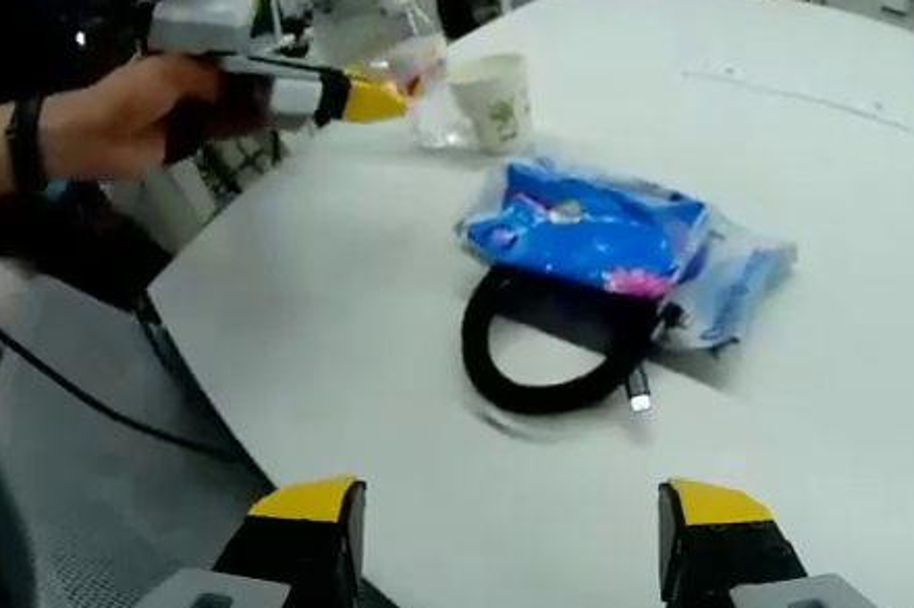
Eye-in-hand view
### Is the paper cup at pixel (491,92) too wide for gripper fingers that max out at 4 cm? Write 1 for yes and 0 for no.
1

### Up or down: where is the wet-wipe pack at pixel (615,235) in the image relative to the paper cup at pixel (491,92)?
down

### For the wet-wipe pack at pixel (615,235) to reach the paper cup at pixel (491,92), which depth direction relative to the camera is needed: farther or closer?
farther

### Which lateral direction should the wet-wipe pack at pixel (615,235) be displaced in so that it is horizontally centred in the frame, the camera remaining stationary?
left

